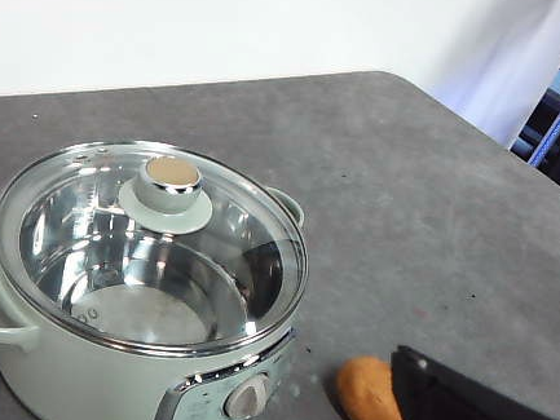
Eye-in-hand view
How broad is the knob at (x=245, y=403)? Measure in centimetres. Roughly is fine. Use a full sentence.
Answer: Edge to edge, the knob at (x=245, y=403) spans 3 cm.
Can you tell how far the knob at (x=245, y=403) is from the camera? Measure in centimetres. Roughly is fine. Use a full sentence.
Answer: The knob at (x=245, y=403) appears at a camera distance of 41 cm.
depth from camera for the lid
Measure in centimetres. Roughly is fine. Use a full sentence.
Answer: In this image, the depth of the lid is roughly 57 cm.
